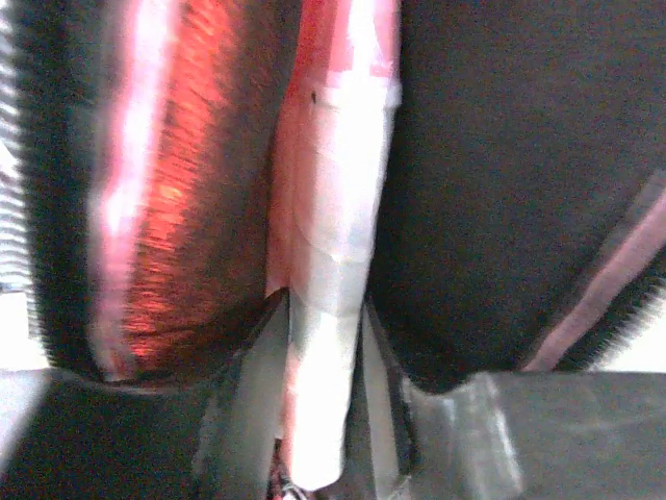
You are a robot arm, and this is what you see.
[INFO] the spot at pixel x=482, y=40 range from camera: 9 centimeters.
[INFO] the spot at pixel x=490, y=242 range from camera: 10 centimeters.
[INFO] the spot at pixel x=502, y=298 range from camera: 10 centimeters.
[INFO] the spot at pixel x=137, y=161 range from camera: 9 centimeters.
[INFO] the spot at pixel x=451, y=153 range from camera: 11 centimeters.
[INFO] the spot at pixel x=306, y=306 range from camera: 13 centimeters.
